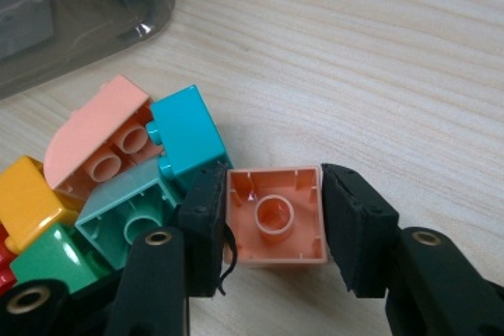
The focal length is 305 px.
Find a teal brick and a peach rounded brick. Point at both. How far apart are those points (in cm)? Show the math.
Teal brick: pixel (188, 136), depth ≈ 10.6 cm
Peach rounded brick: pixel (102, 133), depth ≈ 11.1 cm
Offset across the image ≈ 3.2 cm
Depth offset = 11.1 - 10.6 = 0.5 cm
Total distance = √(offset across the image² + depth offset²) = √(3.2² + 0.5²) = 3.2 cm
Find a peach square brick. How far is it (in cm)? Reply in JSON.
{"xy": [274, 213], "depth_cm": 9.6}
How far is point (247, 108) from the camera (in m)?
0.144
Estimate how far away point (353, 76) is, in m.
0.143
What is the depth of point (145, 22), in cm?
16.7
